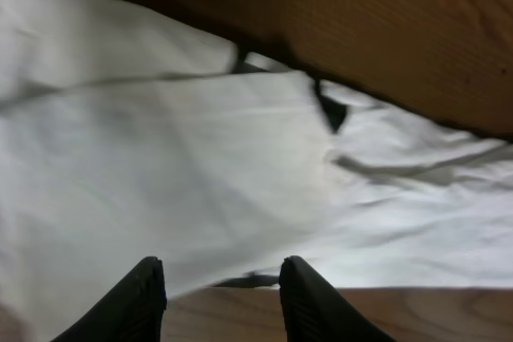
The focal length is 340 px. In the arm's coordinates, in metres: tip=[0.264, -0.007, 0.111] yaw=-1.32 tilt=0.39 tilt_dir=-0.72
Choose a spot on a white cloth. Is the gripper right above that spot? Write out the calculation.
White cloth: at (113, 155)
Going straight down, the gripper lands at: (157, 161)
Error right in the picture ≈ -0.025 m
Error up in the picture ≈ 0.005 m
Picture right, in the arm's axes = (cos(yaw), sin(yaw)) = (cos(-1.32), sin(-1.32)) = (0.248, -0.969)
Picture up, in the arm's axes = (-sin(yaw), cos(yaw)) = (0.969, 0.248)
Move = error right × picture right + error up × picture up = -0.025 × (0.248, -0.969) + 0.005 × (0.969, 0.248) = (-0.001, 0.025) m
Target = tip + move = (0.264, -0.007) + (-0.001, 0.025) = (0.263, 0.018) m
Length of the move = √((-0.001)² + 0.025²) = 0.025 m
Lined up (within 0.02 m)? 0.025 ≥ 0.02, so no
